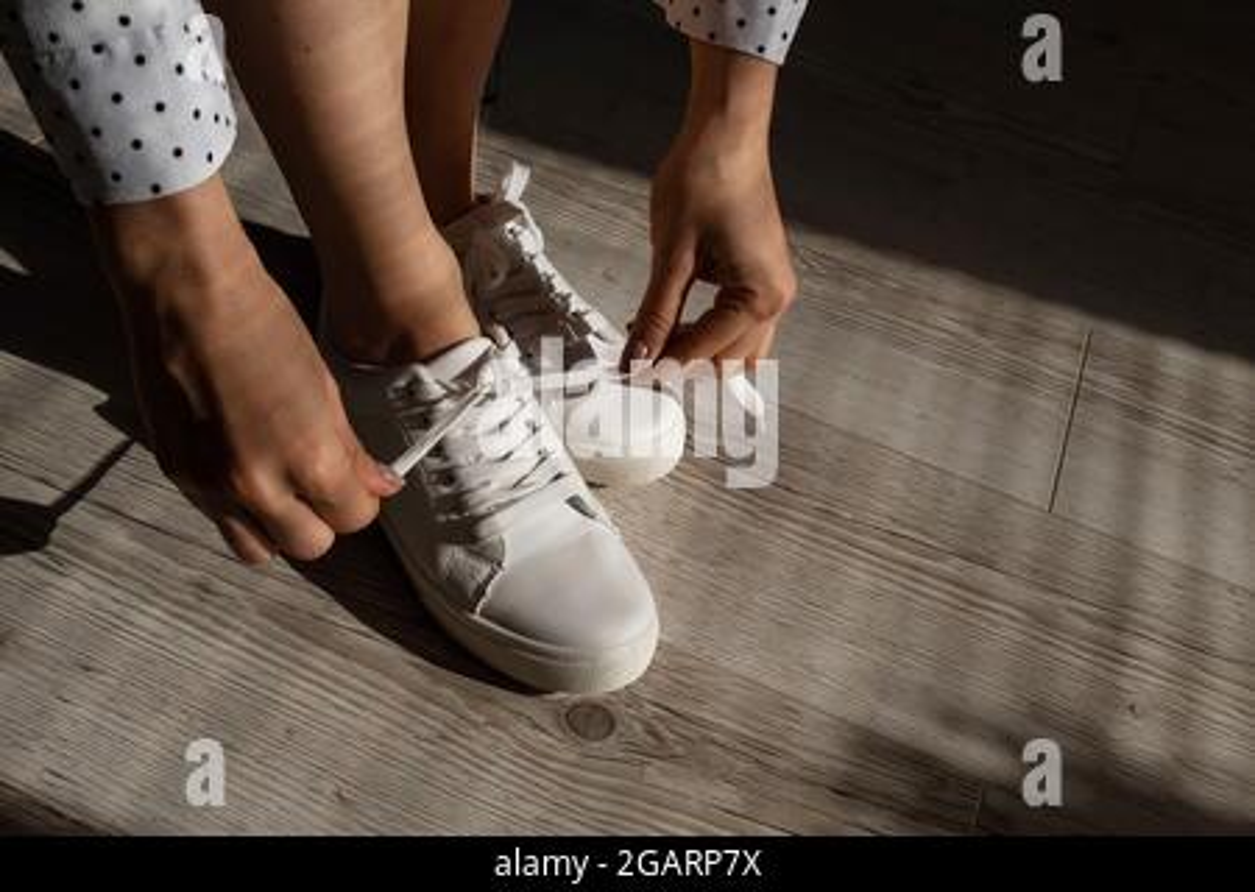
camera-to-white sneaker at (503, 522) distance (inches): 36.9
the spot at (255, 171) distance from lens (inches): 45.3
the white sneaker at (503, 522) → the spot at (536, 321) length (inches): 4.9
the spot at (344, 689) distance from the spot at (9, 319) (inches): 10.8
